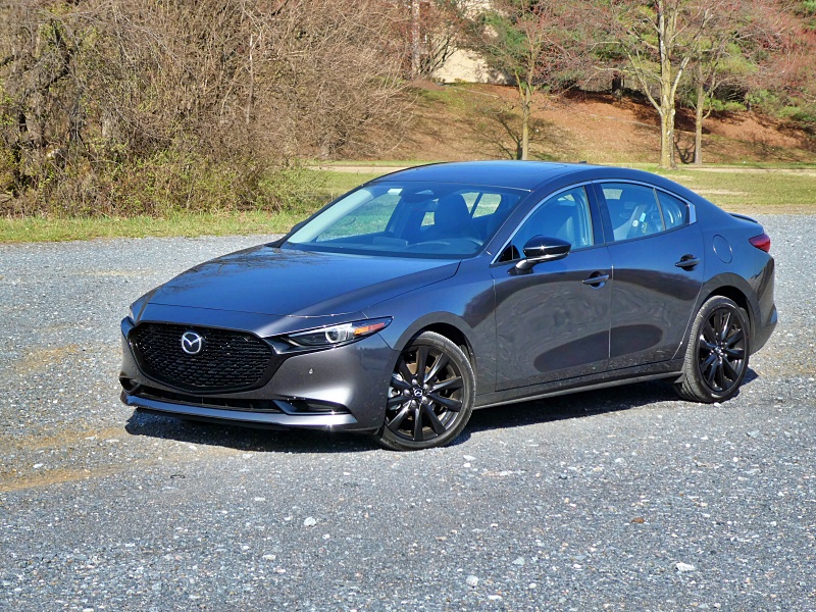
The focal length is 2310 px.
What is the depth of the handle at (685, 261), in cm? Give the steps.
Edges: (675, 263), (698, 263)
Actual span ≈ 14.2 cm
Span in pixels = 698 - 675 = 23 px
Depth = focal length * actual span / span in pixels = 2310 * 14.2 / 23 = 1426.2 cm
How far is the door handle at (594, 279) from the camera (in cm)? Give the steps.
Edges: (582, 283), (609, 275)
Actual span ≈ 16.1 cm
Span in pixels = sqrt((609 - 582)^2 + (283 - 275)^2) = 28 px
Depth = focal length * actual span / span in pixels = 2310 * 16.1 / 28 = 1328.2 cm
